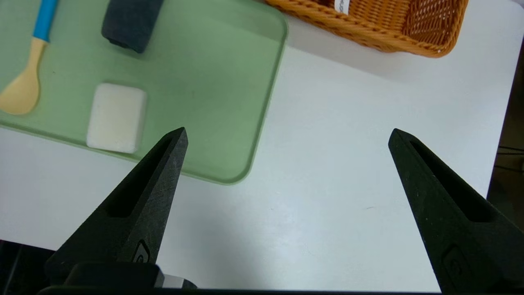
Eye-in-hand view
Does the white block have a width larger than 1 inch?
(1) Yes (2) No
(1)

